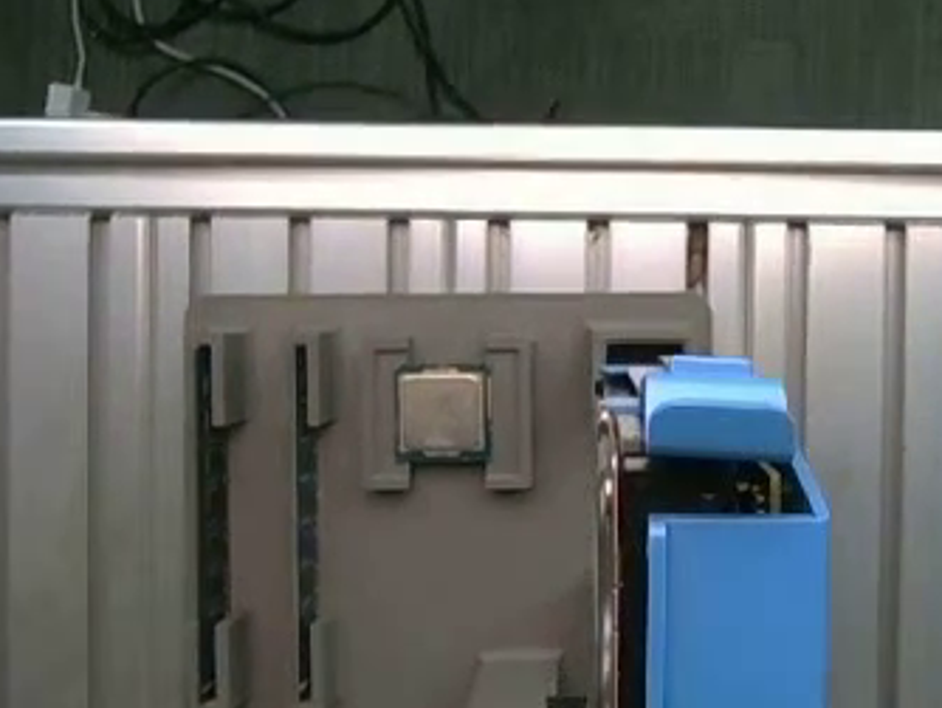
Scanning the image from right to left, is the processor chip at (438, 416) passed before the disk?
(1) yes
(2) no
(2) no
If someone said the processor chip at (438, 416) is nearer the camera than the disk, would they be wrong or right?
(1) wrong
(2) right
(1) wrong
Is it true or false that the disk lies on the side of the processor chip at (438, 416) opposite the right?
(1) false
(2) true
(1) false
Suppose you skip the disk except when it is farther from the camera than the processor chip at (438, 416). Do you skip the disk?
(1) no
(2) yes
(2) yes
